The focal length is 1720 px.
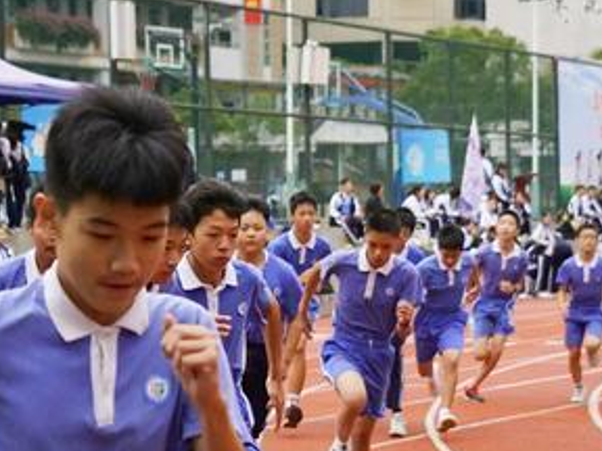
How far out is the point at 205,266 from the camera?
7.78 m

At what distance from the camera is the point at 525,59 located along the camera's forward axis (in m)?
33.1

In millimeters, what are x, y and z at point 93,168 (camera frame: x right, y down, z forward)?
(-384, -106, 3174)

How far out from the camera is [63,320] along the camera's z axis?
11.0 feet

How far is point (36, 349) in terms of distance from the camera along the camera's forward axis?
3.34 m

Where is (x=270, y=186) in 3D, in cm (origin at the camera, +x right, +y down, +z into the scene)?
(-44, -56, 2510)

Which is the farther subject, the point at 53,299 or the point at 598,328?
the point at 598,328

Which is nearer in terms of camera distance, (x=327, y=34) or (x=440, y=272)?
(x=440, y=272)

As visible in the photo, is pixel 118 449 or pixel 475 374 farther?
pixel 475 374

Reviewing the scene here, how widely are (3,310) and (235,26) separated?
2173 centimetres

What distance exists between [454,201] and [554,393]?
41.3ft

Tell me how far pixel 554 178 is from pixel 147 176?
101 ft

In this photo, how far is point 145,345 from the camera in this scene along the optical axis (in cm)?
341

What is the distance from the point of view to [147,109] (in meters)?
3.29

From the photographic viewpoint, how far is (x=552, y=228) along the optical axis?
3033cm

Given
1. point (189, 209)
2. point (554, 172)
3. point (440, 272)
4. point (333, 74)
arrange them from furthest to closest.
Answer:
point (554, 172), point (333, 74), point (440, 272), point (189, 209)

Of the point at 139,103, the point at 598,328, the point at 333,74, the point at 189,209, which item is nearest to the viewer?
the point at 139,103

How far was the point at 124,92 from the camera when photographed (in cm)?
330

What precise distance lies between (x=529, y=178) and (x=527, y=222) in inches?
71.8

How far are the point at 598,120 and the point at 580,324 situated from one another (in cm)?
1941

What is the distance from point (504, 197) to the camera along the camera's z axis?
100 ft

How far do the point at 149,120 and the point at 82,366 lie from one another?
0.50 m

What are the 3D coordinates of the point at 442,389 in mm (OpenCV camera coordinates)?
(1091, 1269, 13301)
